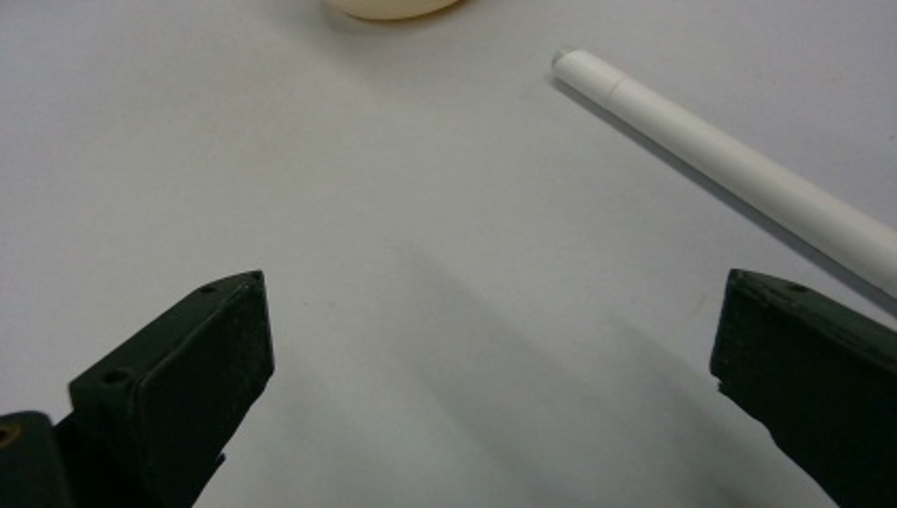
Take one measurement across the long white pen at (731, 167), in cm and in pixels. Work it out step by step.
Real span ≈ 1.3 cm
Opposite edges: (720, 185), (745, 146)
Span in pixels = √((745 - 720)² + (185 - 146)²) = 46 px
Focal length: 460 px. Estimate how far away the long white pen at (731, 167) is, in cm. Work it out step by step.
Distance = focal length × real span / span in pixels = 460 × 1.3 / 46 = 13.0 cm
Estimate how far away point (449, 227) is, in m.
0.150
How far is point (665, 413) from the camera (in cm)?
11.2
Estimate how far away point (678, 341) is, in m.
0.119
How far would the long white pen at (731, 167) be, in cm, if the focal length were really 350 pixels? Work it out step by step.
Distance = focal length × real span / span in pixels = 350 × 1.3 / 46 = 9.9 cm
